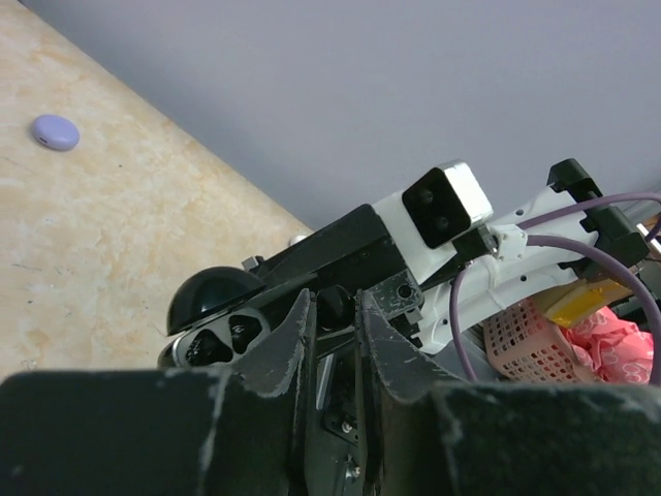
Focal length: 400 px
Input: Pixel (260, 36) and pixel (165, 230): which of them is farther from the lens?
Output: Pixel (260, 36)
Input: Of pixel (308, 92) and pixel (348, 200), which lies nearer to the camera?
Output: Pixel (308, 92)
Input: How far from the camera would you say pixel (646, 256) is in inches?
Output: 14.3 inches
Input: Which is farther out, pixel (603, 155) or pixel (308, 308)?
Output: Pixel (603, 155)
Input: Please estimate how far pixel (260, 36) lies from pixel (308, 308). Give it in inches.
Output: 25.0 inches
